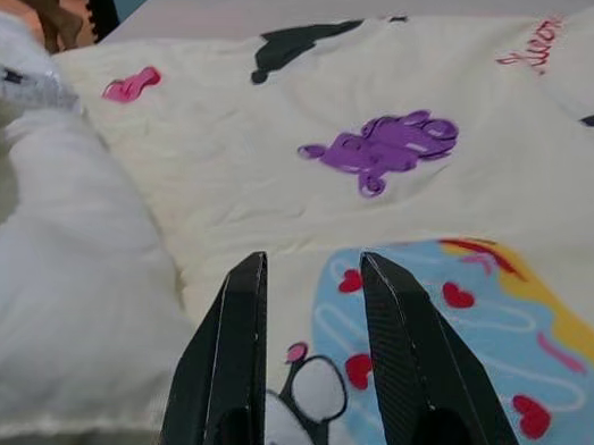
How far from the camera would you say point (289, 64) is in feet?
1.63

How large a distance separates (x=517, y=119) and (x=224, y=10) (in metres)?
0.66

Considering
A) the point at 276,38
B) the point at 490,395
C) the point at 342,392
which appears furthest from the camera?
the point at 276,38

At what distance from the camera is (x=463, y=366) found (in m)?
0.08

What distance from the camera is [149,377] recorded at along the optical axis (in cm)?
15.7

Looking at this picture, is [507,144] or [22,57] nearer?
[507,144]

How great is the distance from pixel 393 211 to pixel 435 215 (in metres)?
0.03

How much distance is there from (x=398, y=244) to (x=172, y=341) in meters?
0.14

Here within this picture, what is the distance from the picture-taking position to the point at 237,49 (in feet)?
1.80

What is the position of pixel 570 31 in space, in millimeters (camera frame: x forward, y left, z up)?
(503, -290, 203)

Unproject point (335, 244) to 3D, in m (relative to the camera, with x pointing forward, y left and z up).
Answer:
(0.275, -0.022, -0.013)

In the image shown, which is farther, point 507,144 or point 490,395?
point 507,144

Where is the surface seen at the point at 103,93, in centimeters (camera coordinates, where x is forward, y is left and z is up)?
(49.3, 20.8, 13.9)

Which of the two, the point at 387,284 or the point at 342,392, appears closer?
the point at 387,284

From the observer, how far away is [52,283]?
0.18 meters

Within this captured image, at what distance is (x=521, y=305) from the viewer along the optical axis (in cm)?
21.5

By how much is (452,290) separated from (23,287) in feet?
0.60

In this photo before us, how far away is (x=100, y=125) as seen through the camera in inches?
17.20

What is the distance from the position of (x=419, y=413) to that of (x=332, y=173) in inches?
10.78

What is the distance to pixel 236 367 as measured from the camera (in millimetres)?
74

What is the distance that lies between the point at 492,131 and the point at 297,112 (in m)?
0.16

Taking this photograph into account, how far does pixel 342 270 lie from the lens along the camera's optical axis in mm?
239

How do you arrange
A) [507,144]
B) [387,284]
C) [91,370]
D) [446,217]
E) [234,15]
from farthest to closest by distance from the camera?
[234,15], [507,144], [446,217], [91,370], [387,284]
